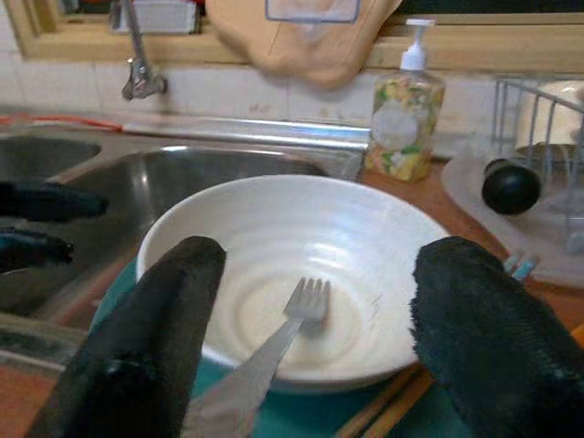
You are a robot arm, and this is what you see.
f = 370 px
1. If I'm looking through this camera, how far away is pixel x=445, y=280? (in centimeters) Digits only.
8.1
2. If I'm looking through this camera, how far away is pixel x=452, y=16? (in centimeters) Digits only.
53.9
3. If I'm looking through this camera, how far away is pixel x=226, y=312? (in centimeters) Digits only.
22.0
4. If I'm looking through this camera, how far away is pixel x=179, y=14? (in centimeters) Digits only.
63.5
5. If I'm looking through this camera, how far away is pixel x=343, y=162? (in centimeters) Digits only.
51.0
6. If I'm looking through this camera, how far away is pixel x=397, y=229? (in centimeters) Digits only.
22.6
